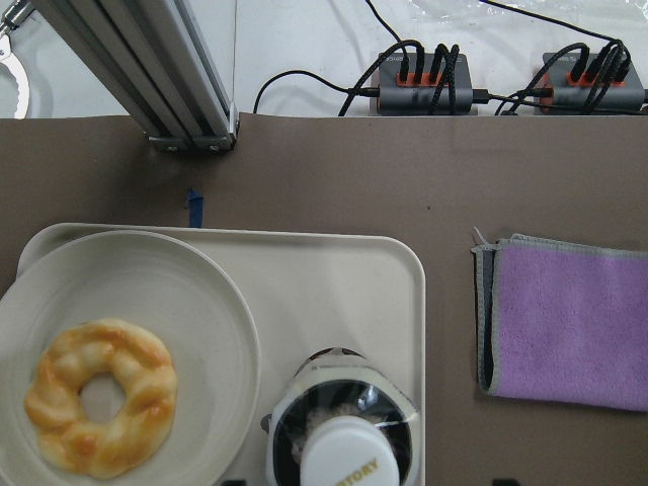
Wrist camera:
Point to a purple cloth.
(567, 325)
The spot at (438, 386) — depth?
34.9 cm
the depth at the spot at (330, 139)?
38.6 cm
